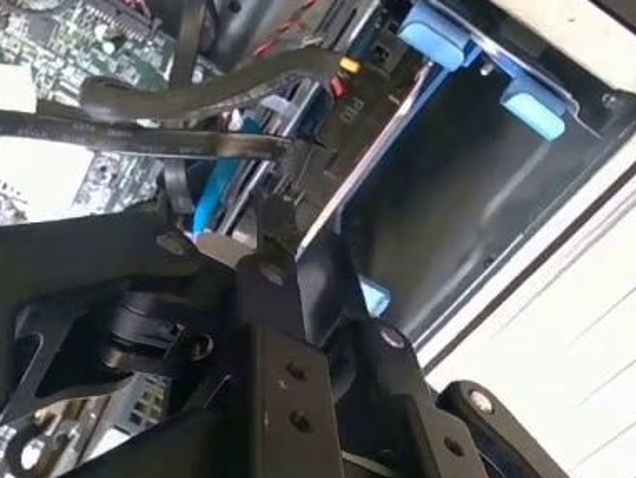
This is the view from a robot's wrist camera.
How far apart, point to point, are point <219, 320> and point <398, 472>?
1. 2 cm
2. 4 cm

2

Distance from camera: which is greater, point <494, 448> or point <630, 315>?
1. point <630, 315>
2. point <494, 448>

1

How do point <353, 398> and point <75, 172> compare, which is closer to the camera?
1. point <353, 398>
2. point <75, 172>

1

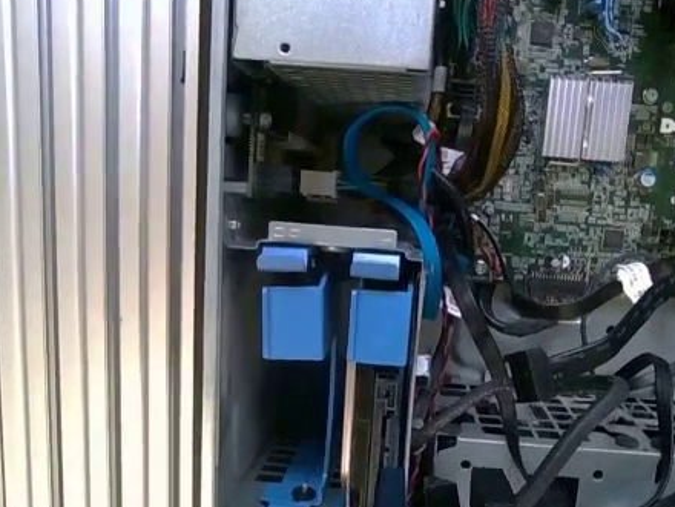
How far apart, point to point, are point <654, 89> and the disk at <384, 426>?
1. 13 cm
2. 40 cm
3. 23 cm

3

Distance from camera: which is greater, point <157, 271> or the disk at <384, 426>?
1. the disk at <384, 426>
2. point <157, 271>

2

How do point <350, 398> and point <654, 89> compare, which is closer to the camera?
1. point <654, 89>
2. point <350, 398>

2

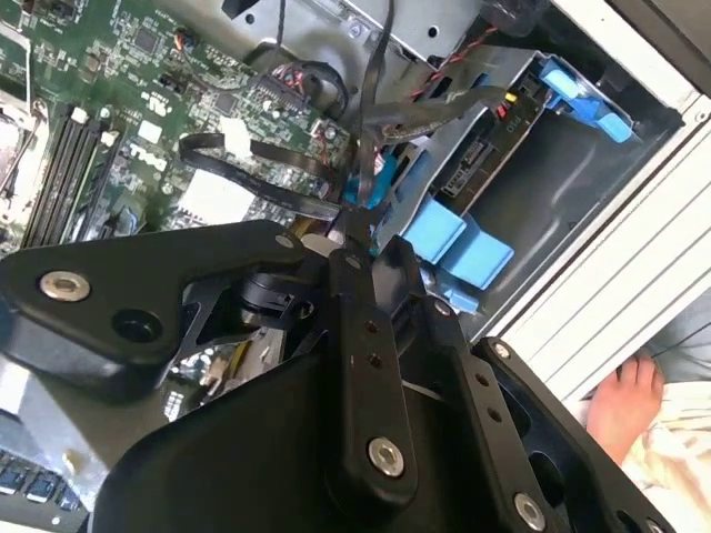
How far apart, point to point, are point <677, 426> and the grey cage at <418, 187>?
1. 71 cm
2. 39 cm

1

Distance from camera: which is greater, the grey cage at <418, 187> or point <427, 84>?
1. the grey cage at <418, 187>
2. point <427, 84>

2

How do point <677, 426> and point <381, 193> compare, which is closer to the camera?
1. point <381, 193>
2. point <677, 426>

1

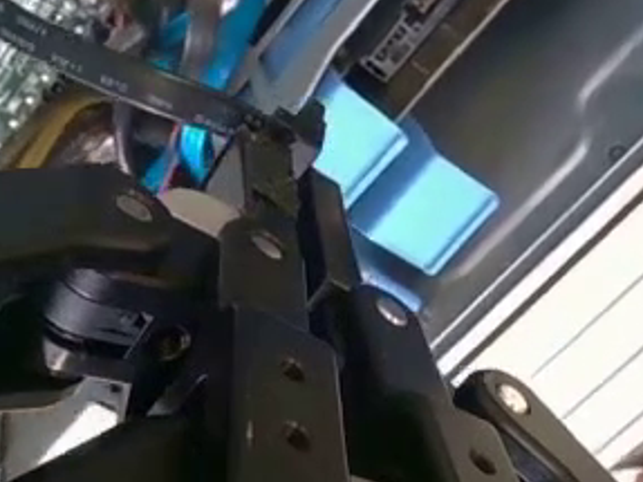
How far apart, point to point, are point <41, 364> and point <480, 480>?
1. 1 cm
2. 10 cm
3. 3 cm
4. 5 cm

4

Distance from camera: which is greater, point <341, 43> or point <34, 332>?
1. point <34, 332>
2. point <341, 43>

2

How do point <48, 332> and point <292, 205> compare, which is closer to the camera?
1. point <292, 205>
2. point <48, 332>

2

